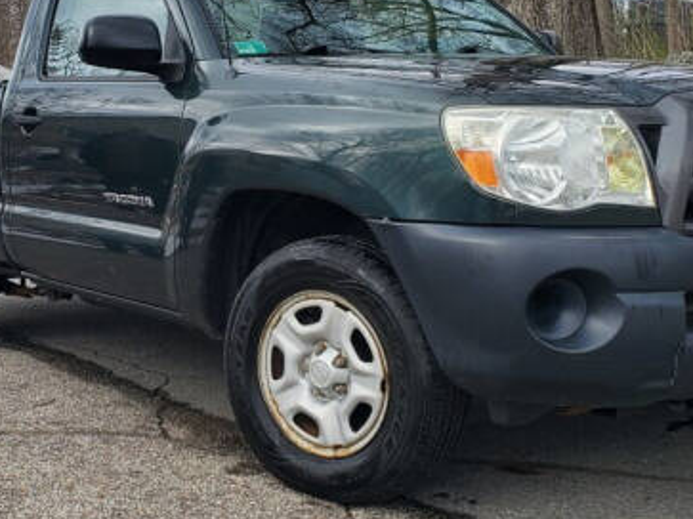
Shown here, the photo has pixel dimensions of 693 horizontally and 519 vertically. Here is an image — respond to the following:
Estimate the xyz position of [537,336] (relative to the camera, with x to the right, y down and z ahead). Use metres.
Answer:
(0.47, 0.19, 2.75)

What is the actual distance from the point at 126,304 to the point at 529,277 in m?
1.85

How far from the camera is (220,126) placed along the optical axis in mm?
3436

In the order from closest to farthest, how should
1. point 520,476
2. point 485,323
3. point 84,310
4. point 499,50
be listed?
point 485,323 → point 520,476 → point 499,50 → point 84,310

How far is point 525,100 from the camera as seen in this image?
2.87 meters

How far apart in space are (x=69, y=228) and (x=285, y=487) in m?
1.49

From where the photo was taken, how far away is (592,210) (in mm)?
2791

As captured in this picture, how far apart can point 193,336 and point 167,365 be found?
648 mm

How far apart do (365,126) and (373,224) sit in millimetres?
275

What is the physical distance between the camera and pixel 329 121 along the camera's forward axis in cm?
310

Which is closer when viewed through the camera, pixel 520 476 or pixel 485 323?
pixel 485 323

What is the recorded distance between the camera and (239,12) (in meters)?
3.88

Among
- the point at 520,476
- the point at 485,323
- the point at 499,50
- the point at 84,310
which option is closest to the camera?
the point at 485,323

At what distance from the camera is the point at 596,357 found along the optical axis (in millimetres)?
2754

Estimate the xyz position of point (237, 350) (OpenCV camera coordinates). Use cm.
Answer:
(-33, 27, 333)

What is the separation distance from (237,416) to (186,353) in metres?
1.82

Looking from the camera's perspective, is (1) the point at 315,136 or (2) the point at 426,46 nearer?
(1) the point at 315,136

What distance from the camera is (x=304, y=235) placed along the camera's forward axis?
11.6ft

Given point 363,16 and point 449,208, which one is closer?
point 449,208

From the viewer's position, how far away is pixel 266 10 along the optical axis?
3.93 m

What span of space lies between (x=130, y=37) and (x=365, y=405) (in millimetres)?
1444

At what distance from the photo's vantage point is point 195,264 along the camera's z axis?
3567mm

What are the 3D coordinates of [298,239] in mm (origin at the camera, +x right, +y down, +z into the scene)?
(-157, -67, 3544)
